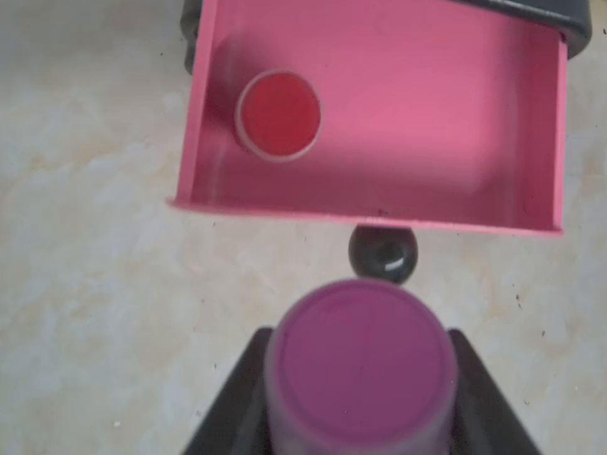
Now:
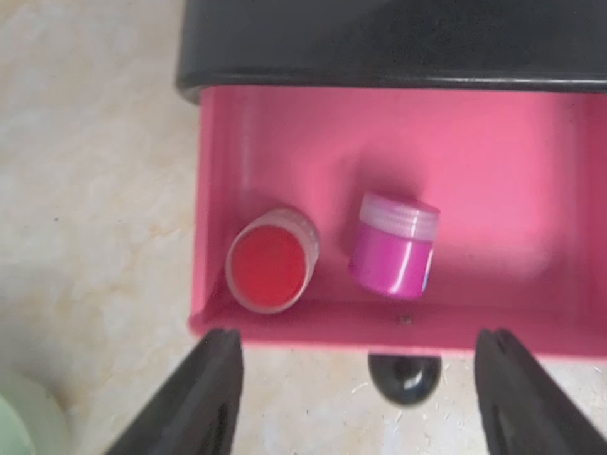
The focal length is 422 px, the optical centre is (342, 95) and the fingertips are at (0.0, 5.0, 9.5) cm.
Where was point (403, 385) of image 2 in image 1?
[384, 267]
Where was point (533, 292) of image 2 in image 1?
[475, 201]
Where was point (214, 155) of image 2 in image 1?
[218, 13]
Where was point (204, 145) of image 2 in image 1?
[209, 2]
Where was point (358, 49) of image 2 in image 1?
out of view
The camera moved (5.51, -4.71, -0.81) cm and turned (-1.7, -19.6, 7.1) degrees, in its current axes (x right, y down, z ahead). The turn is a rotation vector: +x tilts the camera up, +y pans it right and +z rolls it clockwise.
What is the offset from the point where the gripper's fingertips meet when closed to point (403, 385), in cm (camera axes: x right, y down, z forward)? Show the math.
In image 1: (384, 267)
Lens distortion: small
Corrected for the turn = (384, 267) rotated by (1.7, 19.6, -7.1) degrees = (563, 254)
Shift in x = 563 - 403 = 160 px
Pixels from centre = 563 - 342 = 221 px
Depth = (focal length * move right - pixels from centre * move ahead) / shift = (422 * 5.51 - 221 * (-0.81)) / 160 = (2325.22 - (-179.01)) / 160 = 2504.23 / 160 = 15.7 cm
Right of the camera ~ 2.3 cm
Down from the camera ~ 10.1 cm
From the fingertips = (right, down, depth) - fingertips = (2.3, 10.1, 15.7) - (0.0, 5.0, 9.5) = (2.3, 5.1, 6.2) cm
Is that point where the fingertips would close? no
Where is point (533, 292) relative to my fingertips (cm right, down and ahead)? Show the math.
In image 1: (475, 201)
Lens distortion: small
Corrected for the turn = (475, 201) rotated by (1.7, 19.6, -7.1) degrees = (674, 177)
Shift in x = 674 - 533 = 141 px
Pixels from centre = 674 - 342 = 332 px
Depth = (focal length * move right - pixels from centre * move ahead) / shift = (422 * 5.51 - 332 * (-0.81)) / 141 = (2325.22 - (-268.92)) / 141 = 2594.14 / 141 = 18.4 cm
Right of the camera ~ 8.3 cm
Down from the camera ~ 8.0 cm
From the fingertips = (right, down, depth) - fingertips = (8.3, 8.0, 18.4) - (0.0, 5.0, 9.5) = (8.3, 3.0, 8.9) cm
Is that point where the fingertips would close? no
